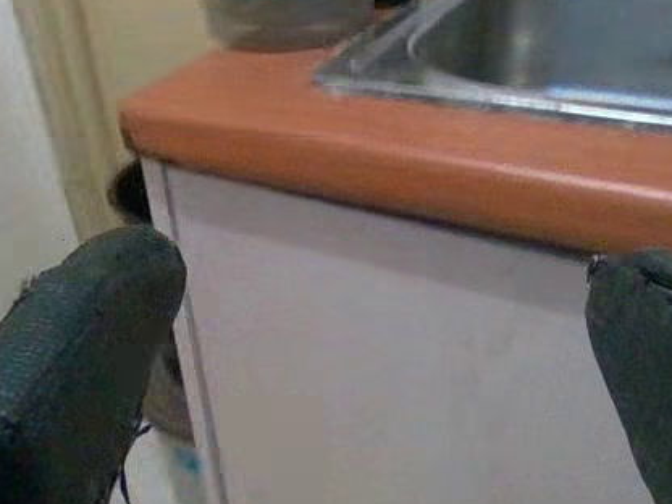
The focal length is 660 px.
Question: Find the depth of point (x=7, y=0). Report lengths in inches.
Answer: 47.8 in.

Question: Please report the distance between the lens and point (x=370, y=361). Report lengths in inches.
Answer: 17.6 in.

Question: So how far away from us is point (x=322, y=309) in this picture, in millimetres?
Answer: 441 mm.

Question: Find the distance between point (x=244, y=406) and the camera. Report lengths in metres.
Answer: 0.550 m.

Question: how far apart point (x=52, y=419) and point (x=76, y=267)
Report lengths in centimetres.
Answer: 2.3 cm.

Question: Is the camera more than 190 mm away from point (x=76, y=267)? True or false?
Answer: False.

